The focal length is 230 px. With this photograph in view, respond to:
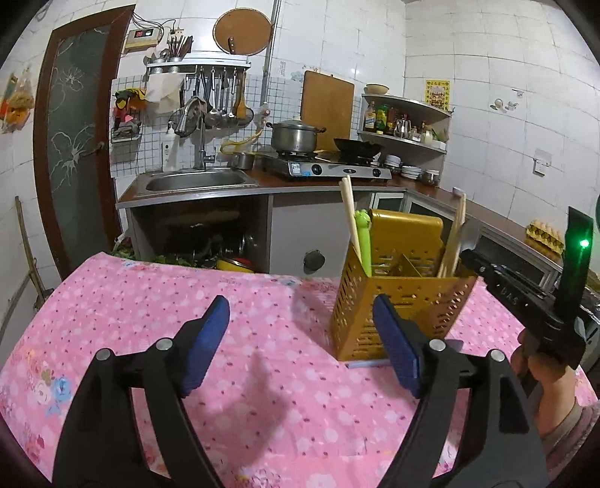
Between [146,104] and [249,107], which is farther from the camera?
[249,107]

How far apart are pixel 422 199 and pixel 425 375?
1.418m

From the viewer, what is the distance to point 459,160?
143.9 cm

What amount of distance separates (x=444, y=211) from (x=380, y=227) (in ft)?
3.769

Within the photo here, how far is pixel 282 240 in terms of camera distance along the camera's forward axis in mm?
1121

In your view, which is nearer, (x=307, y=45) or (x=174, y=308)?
(x=174, y=308)

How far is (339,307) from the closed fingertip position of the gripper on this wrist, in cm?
16.5

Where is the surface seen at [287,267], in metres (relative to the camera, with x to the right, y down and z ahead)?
(-0.065, 0.151, 1.222)

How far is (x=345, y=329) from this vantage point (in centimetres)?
24.4

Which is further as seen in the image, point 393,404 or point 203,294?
point 203,294

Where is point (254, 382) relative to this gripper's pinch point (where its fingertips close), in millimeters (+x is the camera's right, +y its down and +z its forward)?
(-48, 120, 83)

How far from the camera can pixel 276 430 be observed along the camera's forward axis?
16.5 centimetres

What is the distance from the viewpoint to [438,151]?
154.5cm

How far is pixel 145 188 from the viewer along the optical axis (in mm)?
804

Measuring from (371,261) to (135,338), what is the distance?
31.5cm

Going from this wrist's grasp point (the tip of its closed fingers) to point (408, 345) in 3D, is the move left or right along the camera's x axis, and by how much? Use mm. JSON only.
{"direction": "right", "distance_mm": 42}

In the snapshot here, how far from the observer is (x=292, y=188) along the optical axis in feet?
3.163

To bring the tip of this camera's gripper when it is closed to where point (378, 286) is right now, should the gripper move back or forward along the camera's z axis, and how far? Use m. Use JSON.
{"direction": "forward", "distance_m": 0.074}

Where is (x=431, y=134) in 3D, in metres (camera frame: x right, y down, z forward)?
(1.031, -0.818, 1.476)

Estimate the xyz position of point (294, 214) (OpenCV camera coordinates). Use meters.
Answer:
(-0.022, -0.117, 1.094)

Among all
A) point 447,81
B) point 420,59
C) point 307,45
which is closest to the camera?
point 307,45

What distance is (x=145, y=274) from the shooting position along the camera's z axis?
342 mm

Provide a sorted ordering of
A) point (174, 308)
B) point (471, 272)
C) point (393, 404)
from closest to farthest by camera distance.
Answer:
1. point (393, 404)
2. point (471, 272)
3. point (174, 308)

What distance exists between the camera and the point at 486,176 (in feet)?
4.147

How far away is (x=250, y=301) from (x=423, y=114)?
196.2cm

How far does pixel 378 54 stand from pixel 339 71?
52.8 centimetres

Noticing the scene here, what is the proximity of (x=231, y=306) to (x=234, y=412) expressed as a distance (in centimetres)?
16.3
